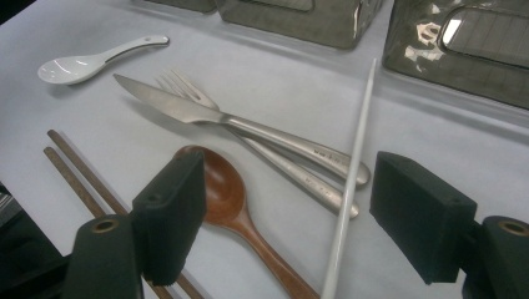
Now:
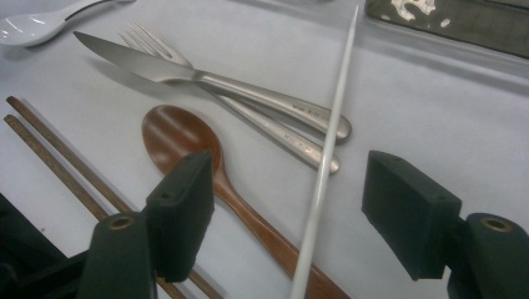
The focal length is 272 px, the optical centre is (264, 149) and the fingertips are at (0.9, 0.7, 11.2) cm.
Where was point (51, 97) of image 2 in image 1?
[87, 132]
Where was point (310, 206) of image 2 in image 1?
[331, 250]
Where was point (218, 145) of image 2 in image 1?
[242, 185]
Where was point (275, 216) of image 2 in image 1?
[296, 259]
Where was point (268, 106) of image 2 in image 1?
[291, 150]
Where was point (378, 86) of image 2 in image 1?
[396, 134]
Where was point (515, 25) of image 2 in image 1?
[527, 83]
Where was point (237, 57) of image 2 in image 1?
[261, 102]
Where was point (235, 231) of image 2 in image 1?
[256, 272]
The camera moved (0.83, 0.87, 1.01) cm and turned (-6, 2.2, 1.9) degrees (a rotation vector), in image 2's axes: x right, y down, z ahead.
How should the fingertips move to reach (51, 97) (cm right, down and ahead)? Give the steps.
Match in image 1: (87, 132)
Lens distortion: small
With the camera's turn undone = (87, 132) rotated by (6, -2.2, -1.9) degrees = (69, 109)
Parallax in x = 69 - 51 = 18 px
Pixels from centre = 69 - 264 = -195 px
Depth = (focal length * move right - pixels from centre * move ahead) / parallax = (272 * 0.83 - (-195) * 1.01) / 18 = (225.76 - (-196.95)) / 18 = 422.71 / 18 = 23.5 cm
Right of the camera ~ -18.6 cm
Down from the camera ~ -4.5 cm
Offset = (right, down, depth) - fingertips = (-18.6, -4.5, 23.5) - (0.9, 0.7, 11.2) = (-19.5, -5.2, 12.3) cm
Between the fingers? no
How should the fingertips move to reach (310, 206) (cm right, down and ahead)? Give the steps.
Match in image 1: (331, 250)
Lens distortion: small
With the camera's turn undone = (331, 250) rotated by (6, -2.2, -1.9) degrees = (321, 216)
Parallax in x = 321 - 310 = 11 px
Pixels from centre = 321 - 264 = 57 px
Depth = (focal length * move right - pixels from centre * move ahead) / parallax = (272 * 0.83 - 57 * 1.01) / 11 = (225.76 - 57.57) / 11 = 168.19 / 11 = 15.3 cm
Right of the camera = (x - centre x) * depth / focal length = (310 - 264) * 15.3 / 272 = 2.6 cm
Down from the camera = (y - centre y) * depth / focal length = (206 - 149) * 15.3 / 272 = 3.2 cm
Offset = (right, down, depth) - fingertips = (2.6, 3.2, 15.3) - (0.9, 0.7, 11.2) = (1.7, 2.5, 4.1) cm
Between the fingers? no
